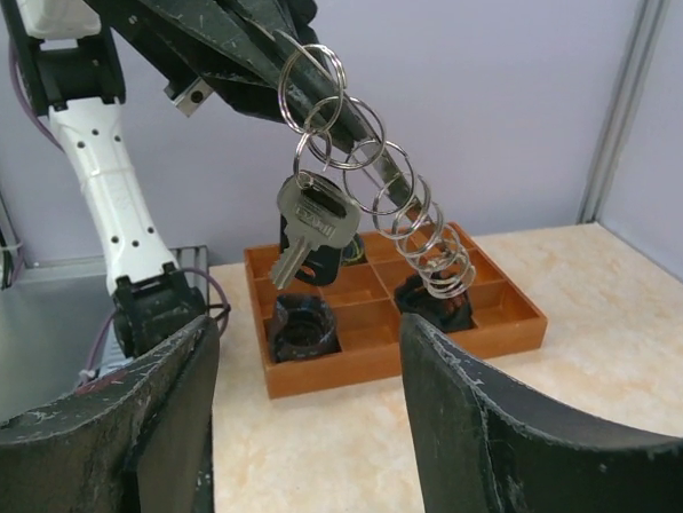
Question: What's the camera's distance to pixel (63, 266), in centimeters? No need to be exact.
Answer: 77 cm

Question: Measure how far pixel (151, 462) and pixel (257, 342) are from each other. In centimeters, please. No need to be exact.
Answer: 56 cm

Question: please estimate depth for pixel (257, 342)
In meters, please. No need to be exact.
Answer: 0.64 m

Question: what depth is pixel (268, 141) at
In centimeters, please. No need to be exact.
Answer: 77 cm

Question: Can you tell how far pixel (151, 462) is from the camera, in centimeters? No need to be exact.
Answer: 9 cm

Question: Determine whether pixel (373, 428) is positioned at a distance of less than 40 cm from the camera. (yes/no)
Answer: No

